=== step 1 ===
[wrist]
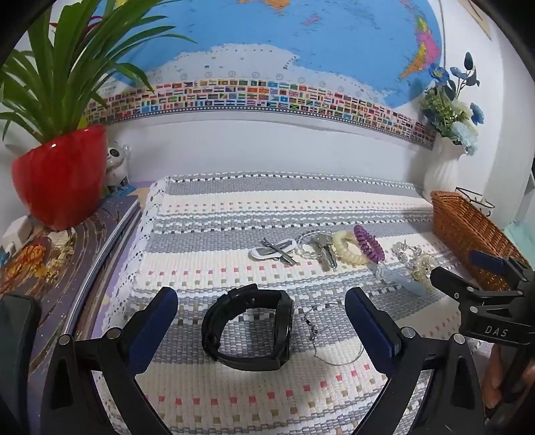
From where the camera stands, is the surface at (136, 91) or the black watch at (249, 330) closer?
the black watch at (249, 330)

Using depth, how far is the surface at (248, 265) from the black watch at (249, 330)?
approx. 0.073 m

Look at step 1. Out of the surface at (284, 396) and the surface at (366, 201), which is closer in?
the surface at (284, 396)

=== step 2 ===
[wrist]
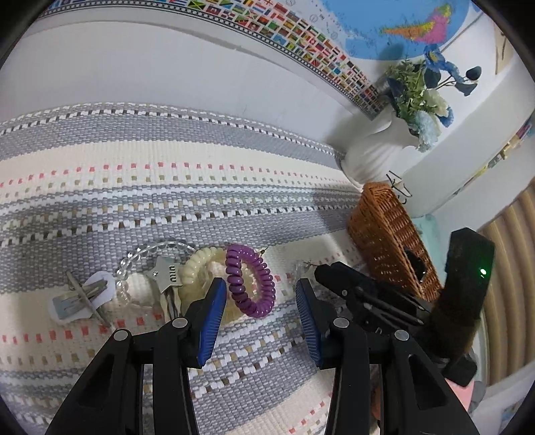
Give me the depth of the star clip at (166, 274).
approx. 0.116 m

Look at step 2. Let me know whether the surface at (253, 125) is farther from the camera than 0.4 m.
no

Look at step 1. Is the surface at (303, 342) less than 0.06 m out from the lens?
no

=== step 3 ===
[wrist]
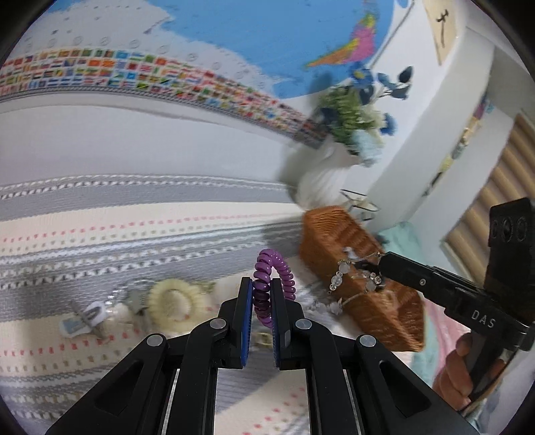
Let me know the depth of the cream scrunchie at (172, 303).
approx. 0.175 m

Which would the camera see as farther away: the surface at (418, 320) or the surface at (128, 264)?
the surface at (418, 320)

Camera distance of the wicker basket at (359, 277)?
approx. 0.244 m

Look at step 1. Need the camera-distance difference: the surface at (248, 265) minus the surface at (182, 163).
approx. -0.152 m

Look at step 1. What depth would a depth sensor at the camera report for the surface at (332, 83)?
approx. 0.301 m

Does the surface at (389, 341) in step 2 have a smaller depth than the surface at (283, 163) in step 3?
yes

